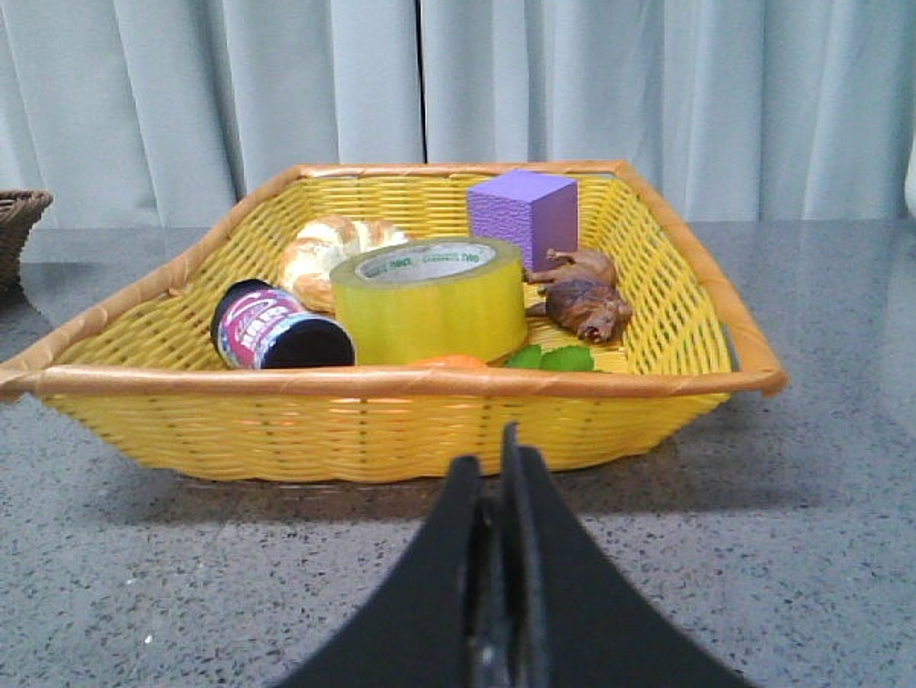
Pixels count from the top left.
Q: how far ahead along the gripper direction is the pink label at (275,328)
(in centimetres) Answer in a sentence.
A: In the gripper's forward direction, the gap from the tips to the pink label at (275,328) measures 22.4 cm.
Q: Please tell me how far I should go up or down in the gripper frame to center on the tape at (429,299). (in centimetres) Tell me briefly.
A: Move 6.1 cm down.
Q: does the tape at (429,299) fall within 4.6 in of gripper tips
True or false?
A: false
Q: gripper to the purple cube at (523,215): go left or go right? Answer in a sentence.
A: For alignment with the purple cube at (523,215), the direction of travel is right.
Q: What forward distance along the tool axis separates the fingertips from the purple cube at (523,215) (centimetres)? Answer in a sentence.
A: Along the tool axis, the purple cube at (523,215) sits beyond the tool tip by 41.2 cm.
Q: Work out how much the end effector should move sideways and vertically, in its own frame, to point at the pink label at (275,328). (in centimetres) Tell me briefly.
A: Go 10.1 cm left and 6.2 cm down.
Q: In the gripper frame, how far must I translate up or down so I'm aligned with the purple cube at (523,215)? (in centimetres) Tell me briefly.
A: Move the gripper 5.4 cm down.
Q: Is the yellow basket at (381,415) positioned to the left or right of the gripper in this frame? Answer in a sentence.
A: Compared with the jaws, the yellow basket at (381,415) is off to the left.
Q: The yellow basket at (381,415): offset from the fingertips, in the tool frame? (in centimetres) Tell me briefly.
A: Shift 4.1 cm left, 6.4 cm down and 14.6 cm forward.
